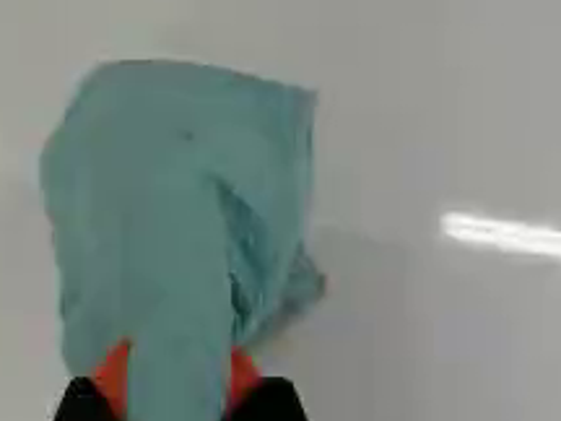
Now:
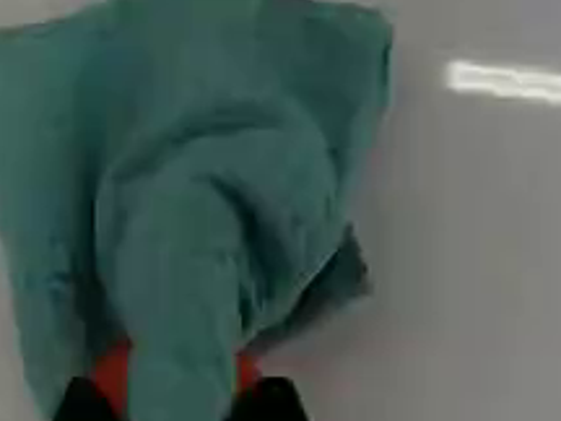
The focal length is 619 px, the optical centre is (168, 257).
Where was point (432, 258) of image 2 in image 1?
[409, 251]
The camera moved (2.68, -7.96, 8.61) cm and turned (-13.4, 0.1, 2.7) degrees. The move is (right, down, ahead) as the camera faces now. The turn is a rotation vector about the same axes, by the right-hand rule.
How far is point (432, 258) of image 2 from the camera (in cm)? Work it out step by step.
In image 1: (409, 251)
Lens distortion: small
Corrected for the turn = (409, 251) rotated by (13.4, -0.1, -2.7) degrees = (412, 91)
Parallax in y = 91 − 258 = -167 px
Pixels from centre = 91 − 257 = -166 px
Depth = (focal length × move down − pixels from centre × move ahead) / parallax = (619 × (-7.96) − (-166) × 8.61) / (-167) = (-4927.24 − (-1429.26)) / (-167) = -3497.98 / (-167) = 20.9 cm
